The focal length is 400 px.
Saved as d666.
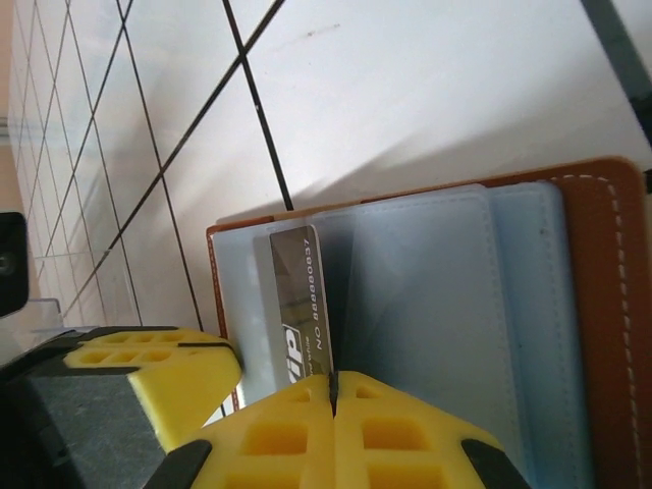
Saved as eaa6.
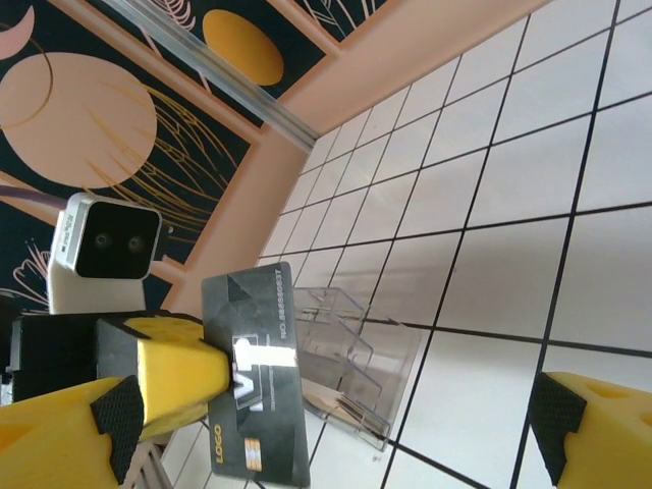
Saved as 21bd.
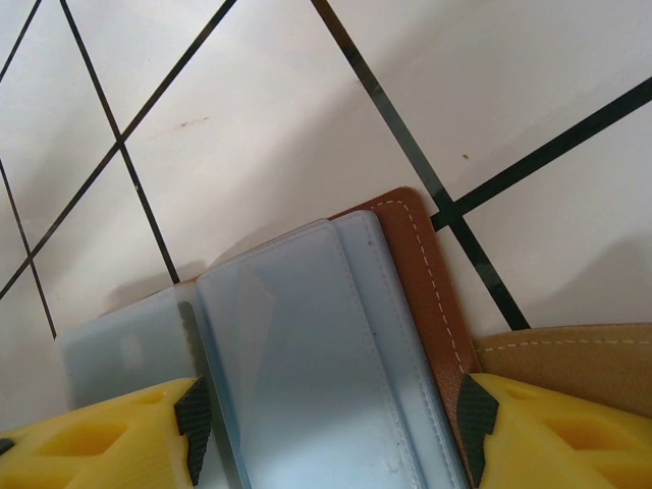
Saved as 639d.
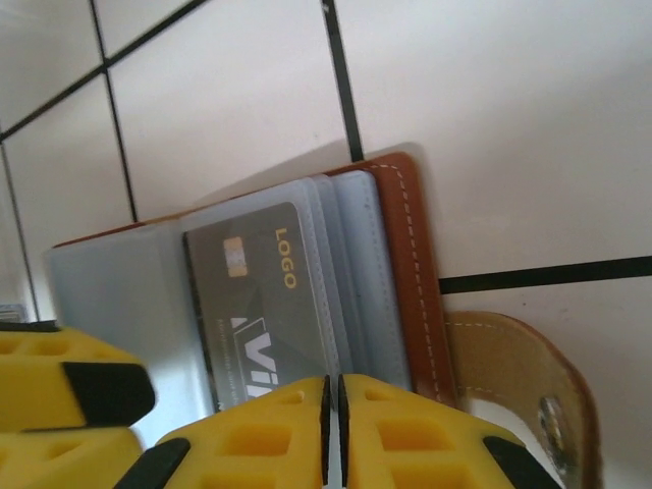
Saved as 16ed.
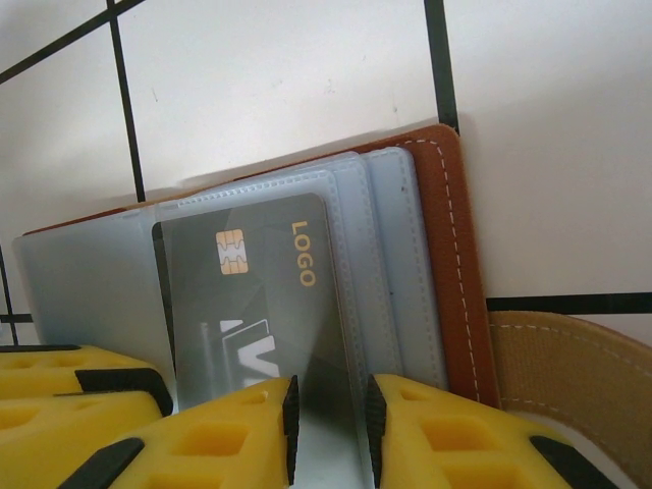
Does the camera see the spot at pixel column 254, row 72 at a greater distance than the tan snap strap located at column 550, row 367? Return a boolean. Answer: True
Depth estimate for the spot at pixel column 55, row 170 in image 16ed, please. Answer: 6.0 inches, roughly.
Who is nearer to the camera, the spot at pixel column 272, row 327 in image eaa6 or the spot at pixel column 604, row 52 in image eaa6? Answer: The spot at pixel column 272, row 327 in image eaa6, I think.
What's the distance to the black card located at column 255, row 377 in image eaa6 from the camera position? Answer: I'd say 6.4 inches.
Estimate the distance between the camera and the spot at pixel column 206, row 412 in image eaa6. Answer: The camera is 7.5 inches from the spot at pixel column 206, row 412 in image eaa6.
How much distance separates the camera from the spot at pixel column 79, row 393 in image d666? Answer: I'd estimate 5.3 inches.
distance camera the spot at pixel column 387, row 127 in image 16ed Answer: It's about 3.6 inches away.
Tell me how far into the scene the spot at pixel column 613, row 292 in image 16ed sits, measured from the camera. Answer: 3.0 inches or so.
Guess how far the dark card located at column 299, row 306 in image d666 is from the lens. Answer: Maybe 4.5 inches.
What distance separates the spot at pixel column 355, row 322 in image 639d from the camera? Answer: Estimated at 3.9 inches.
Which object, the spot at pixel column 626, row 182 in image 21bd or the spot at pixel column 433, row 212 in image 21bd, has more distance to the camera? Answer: The spot at pixel column 433, row 212 in image 21bd is the farther one.
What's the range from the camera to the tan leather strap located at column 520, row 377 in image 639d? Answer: The tan leather strap located at column 520, row 377 in image 639d sits about 3.5 inches away.
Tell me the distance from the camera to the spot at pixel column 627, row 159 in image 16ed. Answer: The camera is 2.8 inches from the spot at pixel column 627, row 159 in image 16ed.
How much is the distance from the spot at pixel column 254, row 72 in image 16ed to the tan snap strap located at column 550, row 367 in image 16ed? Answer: Around 3.9 inches, point to point.
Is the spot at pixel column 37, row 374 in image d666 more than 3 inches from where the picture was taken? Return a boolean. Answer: True
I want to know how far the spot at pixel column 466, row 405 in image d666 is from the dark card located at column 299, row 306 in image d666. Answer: Around 1.9 inches.
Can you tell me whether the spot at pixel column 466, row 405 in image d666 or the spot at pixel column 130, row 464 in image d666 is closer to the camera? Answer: The spot at pixel column 466, row 405 in image d666, I think.
